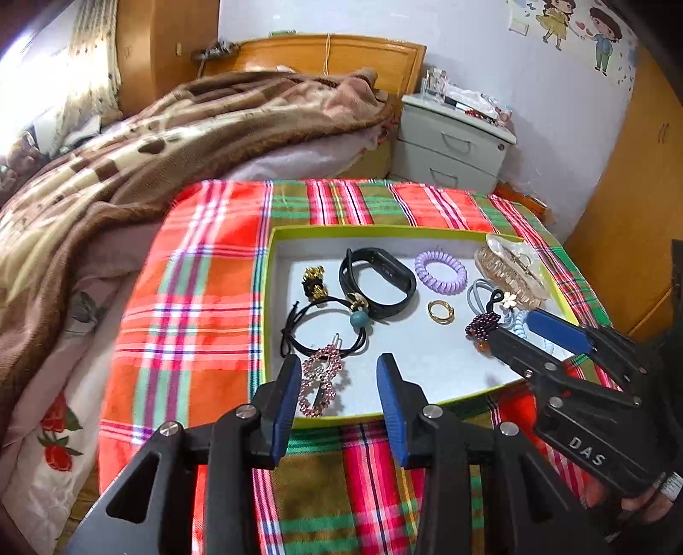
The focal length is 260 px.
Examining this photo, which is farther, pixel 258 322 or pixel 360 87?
pixel 360 87

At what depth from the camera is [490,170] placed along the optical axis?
27.66 inches

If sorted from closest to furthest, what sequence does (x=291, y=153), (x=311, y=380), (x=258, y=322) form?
1. (x=311, y=380)
2. (x=258, y=322)
3. (x=291, y=153)

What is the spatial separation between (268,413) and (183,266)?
0.180m

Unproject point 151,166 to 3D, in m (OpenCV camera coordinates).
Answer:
(-0.303, -0.207, 0.311)

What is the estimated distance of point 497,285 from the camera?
0.230m

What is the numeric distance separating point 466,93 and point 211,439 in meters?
1.167

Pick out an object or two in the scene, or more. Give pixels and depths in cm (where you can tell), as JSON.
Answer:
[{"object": "plaid-covered table", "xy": [192, 308], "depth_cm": 18.2}, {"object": "pink rhinestone hair clip", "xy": [321, 385], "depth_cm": 15.7}, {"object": "wooden wardrobe", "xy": [632, 192]}, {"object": "brown blanket", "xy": [150, 141], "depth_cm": 47.8}]

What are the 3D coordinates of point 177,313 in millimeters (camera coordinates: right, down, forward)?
(-124, 15, 176)

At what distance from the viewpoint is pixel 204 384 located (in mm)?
147

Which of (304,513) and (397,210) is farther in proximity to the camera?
(397,210)

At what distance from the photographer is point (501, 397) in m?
0.159

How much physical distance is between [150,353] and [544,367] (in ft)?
0.813

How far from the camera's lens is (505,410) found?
15.3cm

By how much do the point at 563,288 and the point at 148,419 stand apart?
17.56 inches

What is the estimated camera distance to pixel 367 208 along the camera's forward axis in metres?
0.286

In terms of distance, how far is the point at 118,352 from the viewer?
148mm

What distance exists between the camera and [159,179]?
316 mm
